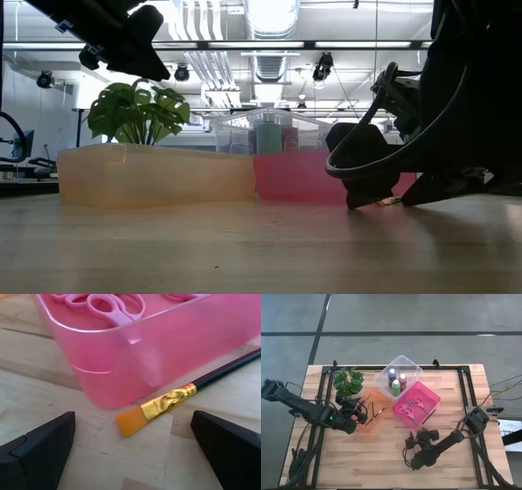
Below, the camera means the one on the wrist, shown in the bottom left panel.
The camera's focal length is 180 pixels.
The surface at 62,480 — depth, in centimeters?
The surface at 62,480 sits about 9.3 cm away.
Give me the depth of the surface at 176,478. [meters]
Around 0.096 m.
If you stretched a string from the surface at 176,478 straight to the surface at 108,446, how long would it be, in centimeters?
Best guess: 4.1 cm.
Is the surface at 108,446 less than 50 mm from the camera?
No
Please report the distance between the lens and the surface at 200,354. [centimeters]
Approximately 12.6 cm.
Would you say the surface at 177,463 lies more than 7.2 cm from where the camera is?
Yes
